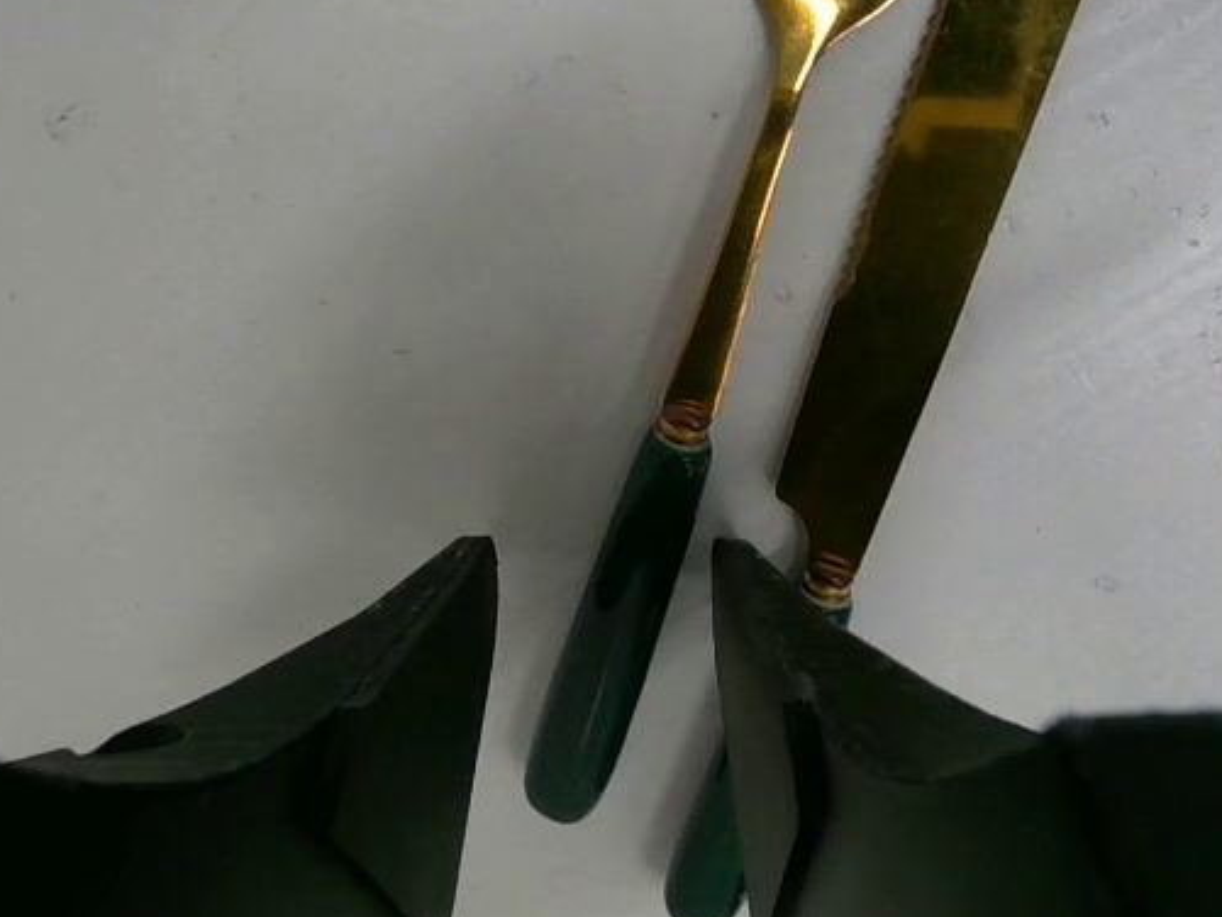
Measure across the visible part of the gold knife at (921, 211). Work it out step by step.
True size ≈ 1.6 cm
Edges: (869, 192), (987, 237)
Apparent size = √((987 − 869)² + (237 − 192)²) = 126 px
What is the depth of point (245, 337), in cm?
14.1
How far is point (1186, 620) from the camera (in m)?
0.144
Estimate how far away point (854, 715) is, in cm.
7.9
